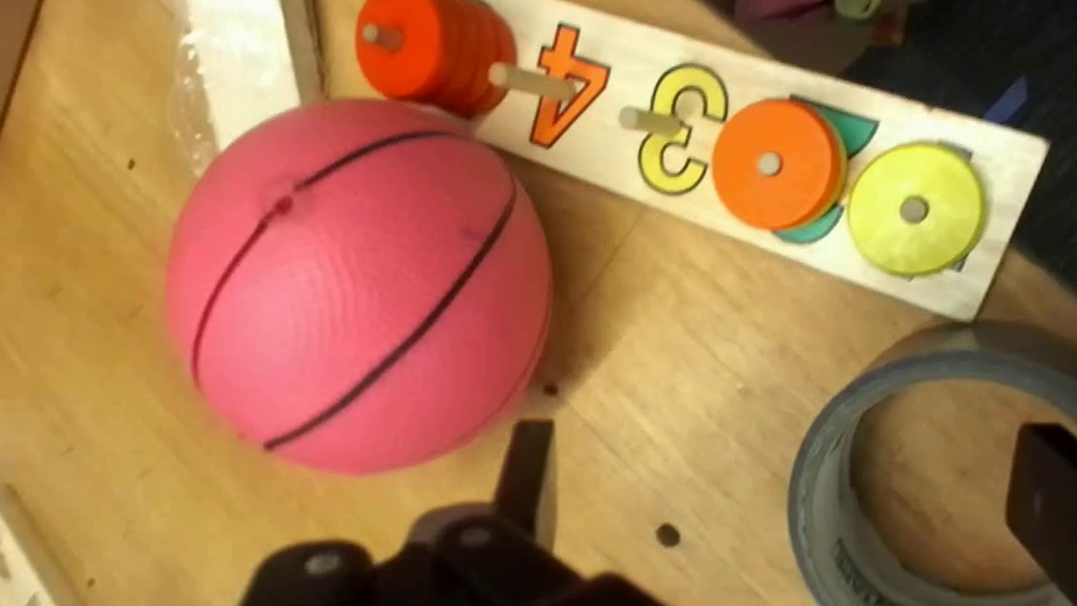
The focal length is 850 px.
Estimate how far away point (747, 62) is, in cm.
26.2
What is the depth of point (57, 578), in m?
0.50
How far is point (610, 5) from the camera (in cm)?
29.2
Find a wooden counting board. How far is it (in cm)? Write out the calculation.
Location: (661, 83)
Opposite edges: (694, 223), (743, 54)
Size in pixels = √((743 − 694)² + (223 − 54)²) = 176 px
Real size ≈ 5.4 cm
Depth = focal length × real size ÷ size in pixels = 850 × 5.4 ÷ 176 = 26.1 cm
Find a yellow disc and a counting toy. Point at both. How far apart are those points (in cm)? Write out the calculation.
Yellow disc: at (914, 214), depth ≈ 23.6 cm
Counting toy: at (836, 173), depth ≈ 23.7 cm
Offset in the image plane ≈ 2.4 cm
Depth offset = 23.7 − 23.6 = 0.1 cm
Total distance = √(offset in the image plane² + depth offset²) = √(2.4² + 0.1²) = 2.4 cm
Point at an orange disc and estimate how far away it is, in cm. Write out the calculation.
Location: (779, 150)
Opposite edges: (730, 118), (823, 211)
Size in pixels = √((823 − 730)² + (211 − 118)²) = 132 px
Real size ≈ 3.8 cm
Depth = focal length × real size ÷ size in pixels = 850 × 3.8 ÷ 132 = 24.5 cm
